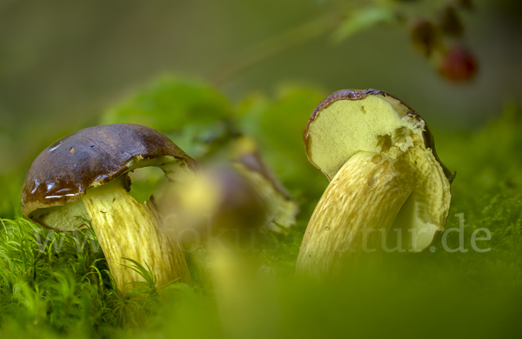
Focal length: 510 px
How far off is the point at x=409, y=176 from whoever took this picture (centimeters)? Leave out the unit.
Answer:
21.1
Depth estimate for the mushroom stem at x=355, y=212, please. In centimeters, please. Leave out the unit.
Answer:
20.9
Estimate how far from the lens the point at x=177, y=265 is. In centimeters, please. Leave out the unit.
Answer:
20.9
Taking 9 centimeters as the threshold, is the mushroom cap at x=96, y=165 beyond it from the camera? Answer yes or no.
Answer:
Yes.
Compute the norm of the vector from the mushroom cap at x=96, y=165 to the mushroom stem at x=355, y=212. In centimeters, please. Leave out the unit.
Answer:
10.4
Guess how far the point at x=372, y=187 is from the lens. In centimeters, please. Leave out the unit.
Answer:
21.0
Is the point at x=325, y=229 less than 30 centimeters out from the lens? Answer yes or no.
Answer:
Yes.
